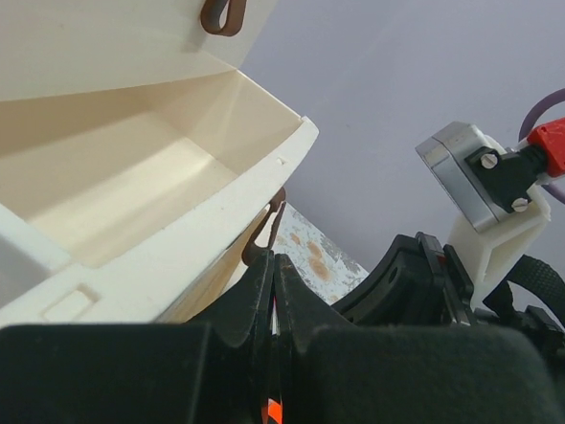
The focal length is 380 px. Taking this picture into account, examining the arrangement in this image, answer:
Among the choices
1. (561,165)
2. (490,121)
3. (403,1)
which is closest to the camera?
(561,165)

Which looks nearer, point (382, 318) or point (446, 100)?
point (382, 318)

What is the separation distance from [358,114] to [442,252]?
0.45 m

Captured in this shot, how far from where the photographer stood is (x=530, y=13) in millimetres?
512

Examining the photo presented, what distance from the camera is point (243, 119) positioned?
323 mm

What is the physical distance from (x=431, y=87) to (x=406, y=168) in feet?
0.42

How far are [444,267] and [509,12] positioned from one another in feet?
1.68

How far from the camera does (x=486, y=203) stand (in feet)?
0.48

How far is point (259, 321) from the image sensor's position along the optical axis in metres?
0.08

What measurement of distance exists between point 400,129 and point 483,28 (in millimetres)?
173

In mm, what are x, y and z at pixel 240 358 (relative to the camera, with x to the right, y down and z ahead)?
(-5, 17, 44)

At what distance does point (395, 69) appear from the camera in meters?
0.56

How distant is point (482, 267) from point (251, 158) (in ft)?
0.75

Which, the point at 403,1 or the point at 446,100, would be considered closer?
the point at 403,1

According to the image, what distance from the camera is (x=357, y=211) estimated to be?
64.9cm

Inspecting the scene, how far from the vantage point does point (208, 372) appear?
35mm

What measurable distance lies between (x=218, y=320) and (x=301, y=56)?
0.56m

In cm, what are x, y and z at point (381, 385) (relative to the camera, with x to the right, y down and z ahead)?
(0.8, 1.4, 3.0)

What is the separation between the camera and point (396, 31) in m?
0.54

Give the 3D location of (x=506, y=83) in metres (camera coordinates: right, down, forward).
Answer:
(0.325, -0.187, 0.547)

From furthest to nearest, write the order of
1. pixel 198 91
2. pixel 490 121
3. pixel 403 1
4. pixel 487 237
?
pixel 490 121, pixel 403 1, pixel 198 91, pixel 487 237

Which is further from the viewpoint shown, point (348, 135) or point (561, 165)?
point (348, 135)

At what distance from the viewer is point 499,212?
0.475 ft
